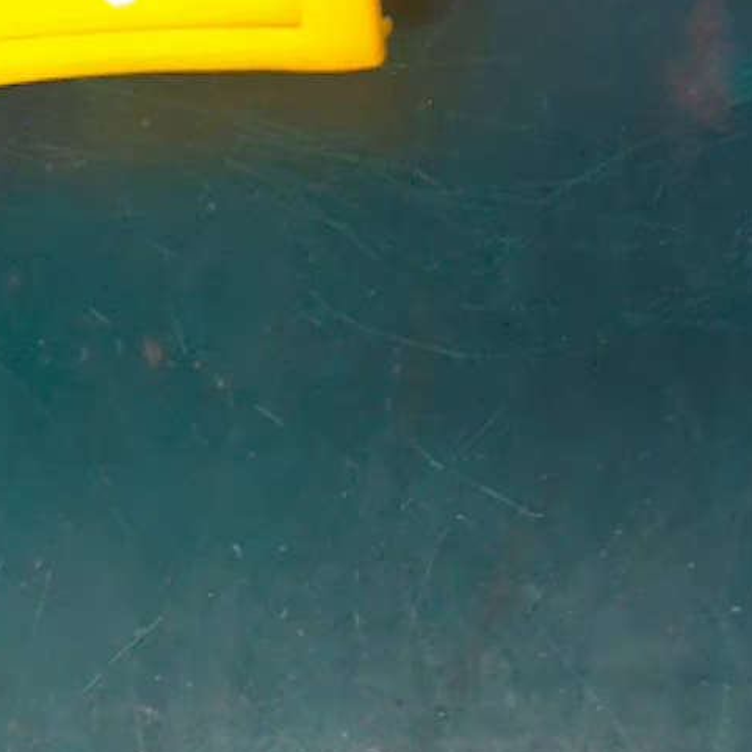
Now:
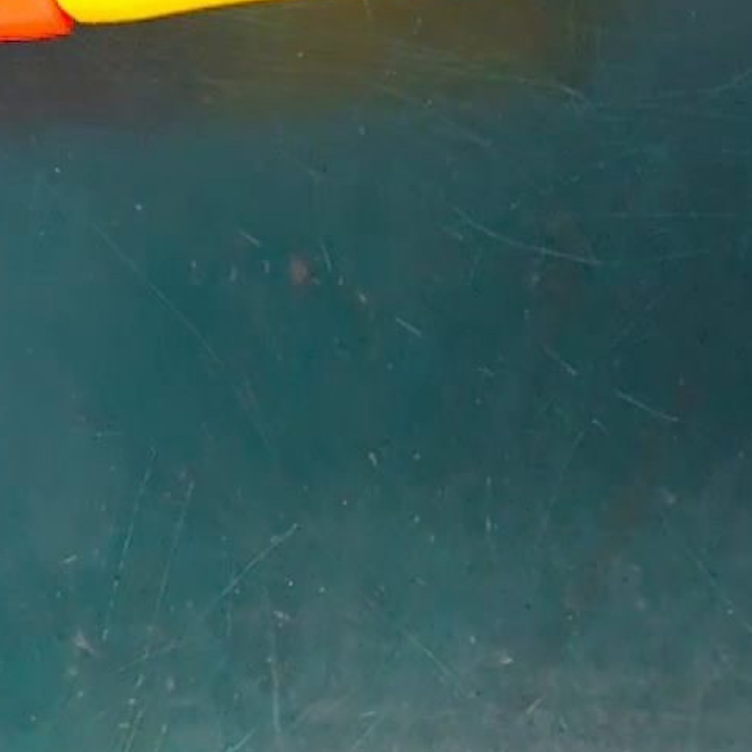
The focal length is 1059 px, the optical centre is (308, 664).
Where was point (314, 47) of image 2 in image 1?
[158, 117]
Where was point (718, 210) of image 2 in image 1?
[573, 305]
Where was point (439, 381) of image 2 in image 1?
[301, 471]
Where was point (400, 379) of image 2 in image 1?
[261, 469]
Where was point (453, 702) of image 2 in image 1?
out of view
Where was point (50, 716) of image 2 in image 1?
out of view
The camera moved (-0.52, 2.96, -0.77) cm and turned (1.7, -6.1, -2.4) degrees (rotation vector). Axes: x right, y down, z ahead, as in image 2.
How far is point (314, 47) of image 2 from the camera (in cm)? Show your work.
Match in image 1: (158, 117)
Lens distortion: small, but non-square pixels can throw off triangulation
Depth: about 26.8 cm
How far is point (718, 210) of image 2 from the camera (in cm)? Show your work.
Match in image 1: (573, 305)
Lens distortion: small, but non-square pixels can throw off triangulation
Depth: about 23.0 cm
